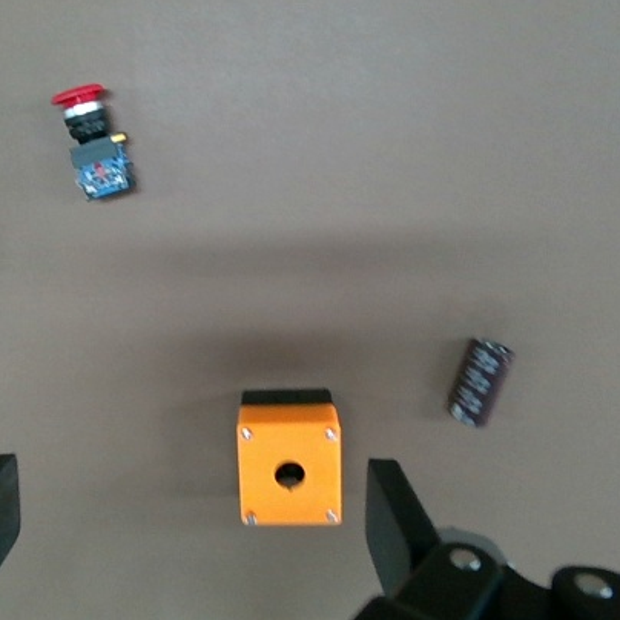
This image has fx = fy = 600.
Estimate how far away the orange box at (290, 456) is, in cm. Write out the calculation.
Actual size ≈ 9.7 cm
Endpoints: (290, 390), (290, 524)
Apparent size = 524 - 390 = 134 px
Distance = focal length · actual size / apparent size = 600 · 9.7 / 134 = 43.4 cm
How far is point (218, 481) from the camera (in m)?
0.498
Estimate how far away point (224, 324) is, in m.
0.470
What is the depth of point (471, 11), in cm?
41.4
